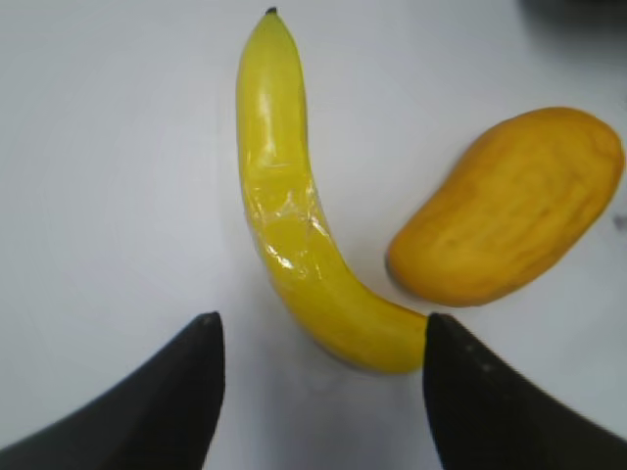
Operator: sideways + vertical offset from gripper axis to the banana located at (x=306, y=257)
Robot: 0.3 in to the left and 1.1 in down
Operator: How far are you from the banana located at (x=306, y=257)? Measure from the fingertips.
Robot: approx. 4.4 in
